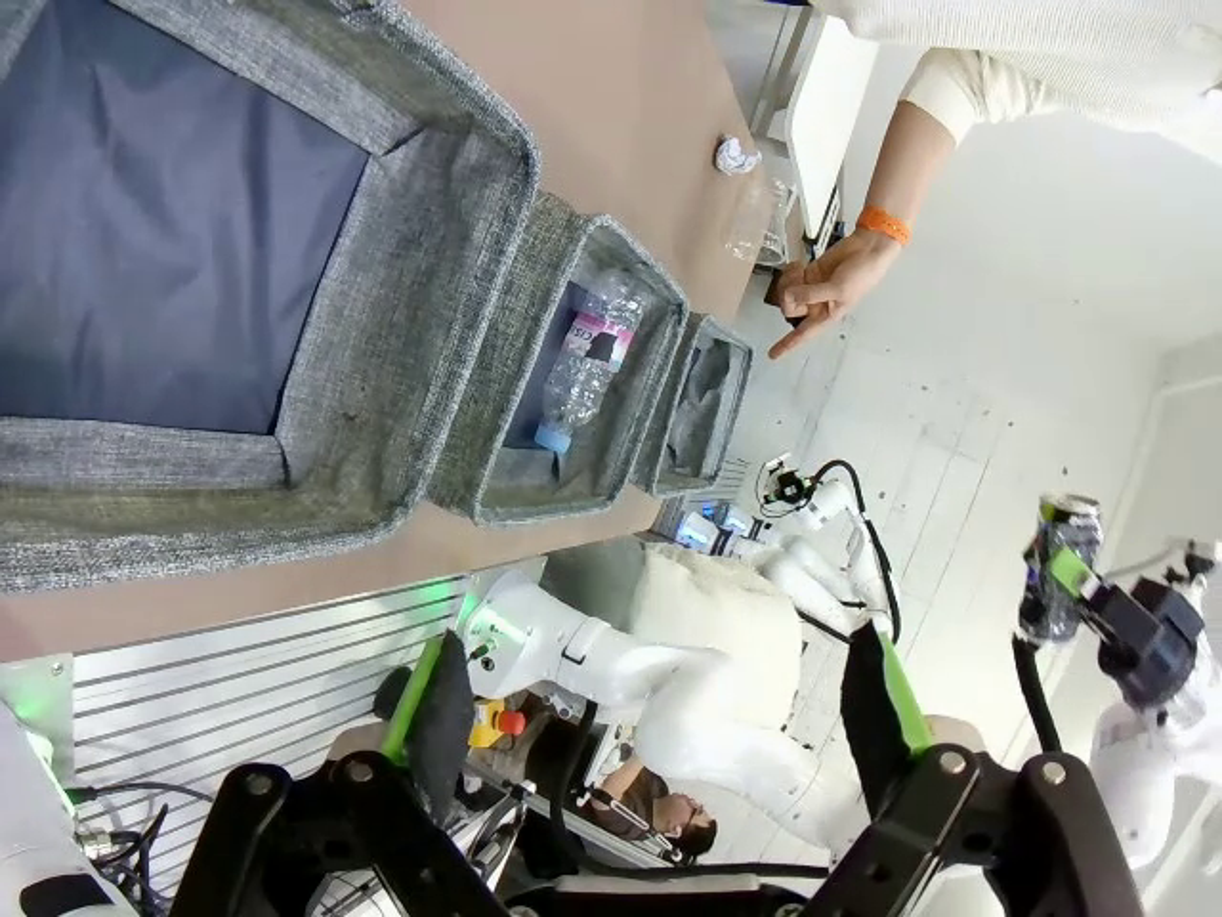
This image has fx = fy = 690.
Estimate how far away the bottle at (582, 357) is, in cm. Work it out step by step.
Physical span ≈ 4.9 cm
Edge pixels: (564, 349), (614, 373)
Span in the image = √((614 - 564)² + (373 - 349)²) = 55 px
Depth = focal length × physical span / span in the image = 690 × 4.9 / 55 = 61.5 cm
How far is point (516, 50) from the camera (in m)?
0.395
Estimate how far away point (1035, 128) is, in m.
1.830
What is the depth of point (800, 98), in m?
1.058
